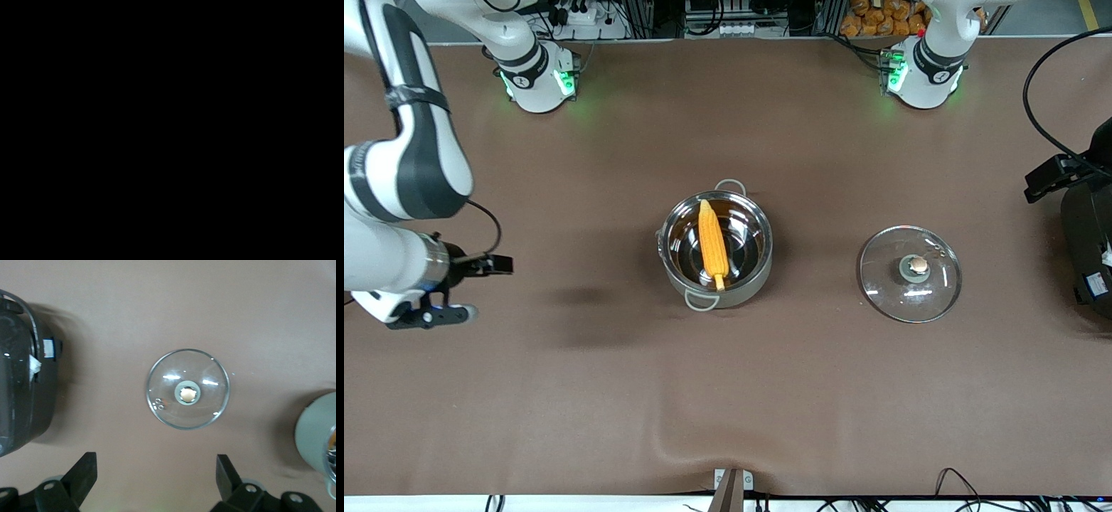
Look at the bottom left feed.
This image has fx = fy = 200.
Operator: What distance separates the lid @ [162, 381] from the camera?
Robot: around 23.6 inches
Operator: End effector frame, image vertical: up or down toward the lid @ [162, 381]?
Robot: up
